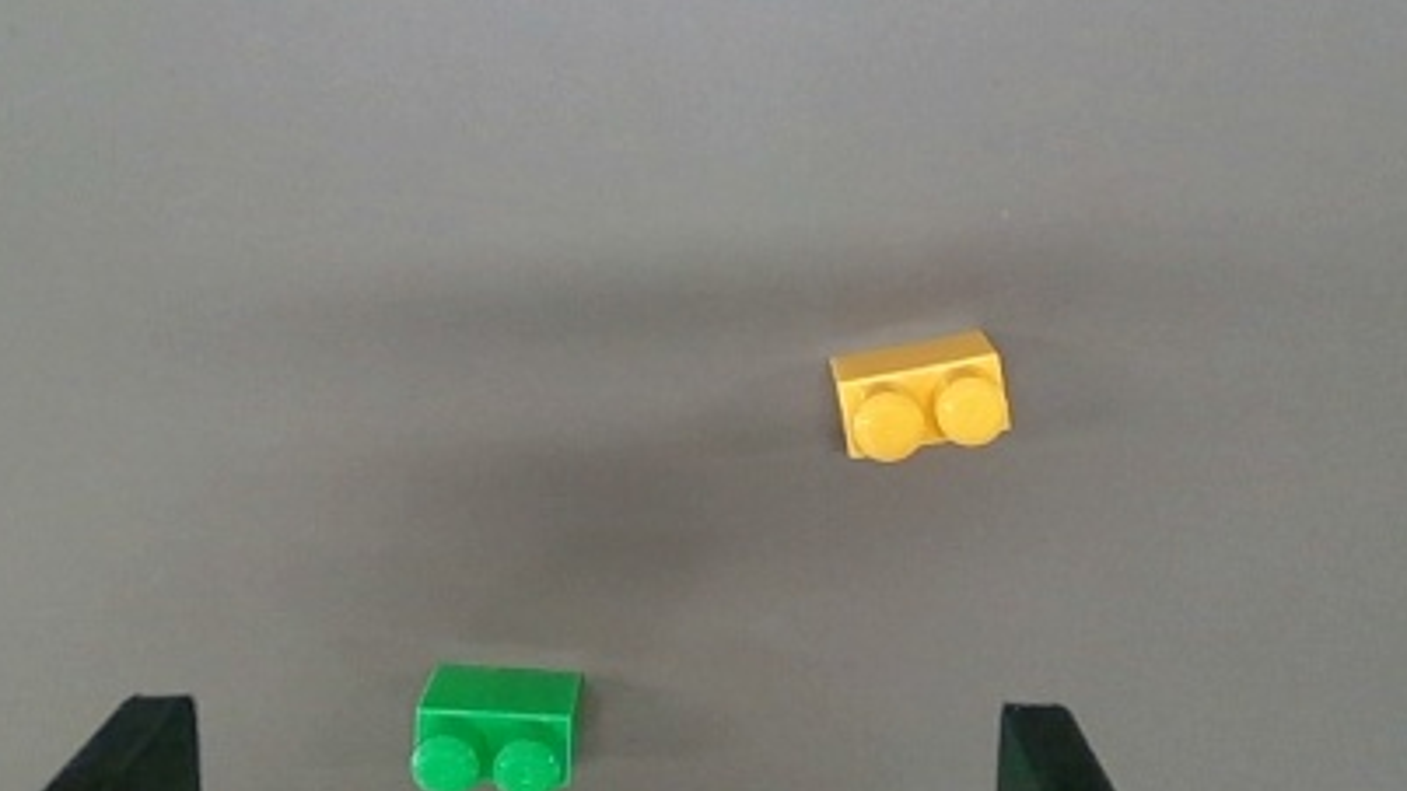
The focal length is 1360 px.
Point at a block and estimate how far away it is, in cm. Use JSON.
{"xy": [915, 397], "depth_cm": 51.0}
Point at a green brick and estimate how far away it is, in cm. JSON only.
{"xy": [488, 722], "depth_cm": 54.1}
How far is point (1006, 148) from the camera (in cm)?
53.7
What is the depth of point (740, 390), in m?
0.555
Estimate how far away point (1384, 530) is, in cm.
56.2
